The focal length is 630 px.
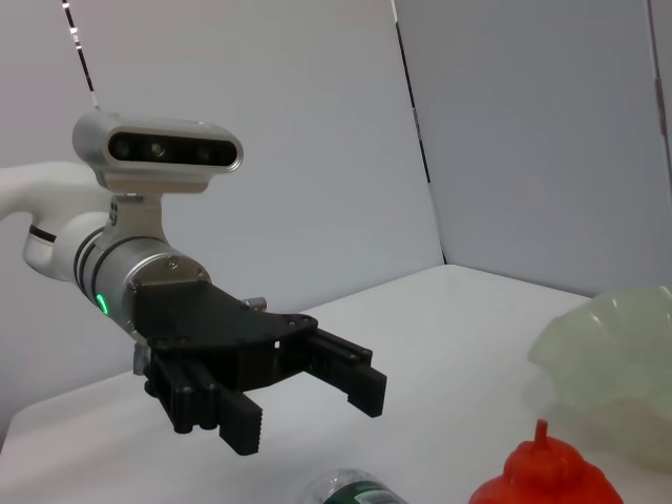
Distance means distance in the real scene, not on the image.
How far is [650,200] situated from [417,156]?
1.238 feet

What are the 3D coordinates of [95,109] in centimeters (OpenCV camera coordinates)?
(-28.7, -16.7, 74.3)

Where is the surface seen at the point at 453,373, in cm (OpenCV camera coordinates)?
(9.8, 10.7, 56.8)

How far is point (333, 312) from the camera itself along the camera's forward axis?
2.713 ft

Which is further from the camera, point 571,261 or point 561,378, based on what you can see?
point 571,261

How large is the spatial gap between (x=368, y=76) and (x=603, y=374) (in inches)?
20.64

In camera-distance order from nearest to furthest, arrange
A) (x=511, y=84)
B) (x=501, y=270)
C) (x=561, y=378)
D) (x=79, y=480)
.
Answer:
(x=561, y=378) < (x=79, y=480) < (x=511, y=84) < (x=501, y=270)

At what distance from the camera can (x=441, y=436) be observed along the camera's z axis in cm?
46.8

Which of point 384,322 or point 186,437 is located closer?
point 186,437

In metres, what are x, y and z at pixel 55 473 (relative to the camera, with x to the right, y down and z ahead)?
(-0.249, 0.190, 0.556)

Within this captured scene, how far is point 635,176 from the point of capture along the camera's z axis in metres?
0.571

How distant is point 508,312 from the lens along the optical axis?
683mm

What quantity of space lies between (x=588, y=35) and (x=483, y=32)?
0.149 meters

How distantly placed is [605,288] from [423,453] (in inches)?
12.20

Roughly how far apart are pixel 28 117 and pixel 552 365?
0.616 m

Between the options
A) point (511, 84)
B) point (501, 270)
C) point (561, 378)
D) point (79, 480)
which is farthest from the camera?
point (501, 270)

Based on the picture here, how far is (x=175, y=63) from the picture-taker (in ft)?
2.510

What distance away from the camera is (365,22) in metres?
0.838

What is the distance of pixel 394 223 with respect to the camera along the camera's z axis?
89.6 centimetres

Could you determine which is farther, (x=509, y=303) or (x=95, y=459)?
(x=509, y=303)

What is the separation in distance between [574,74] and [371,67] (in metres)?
0.319

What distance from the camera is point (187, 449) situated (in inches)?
21.26

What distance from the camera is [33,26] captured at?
71.0 centimetres
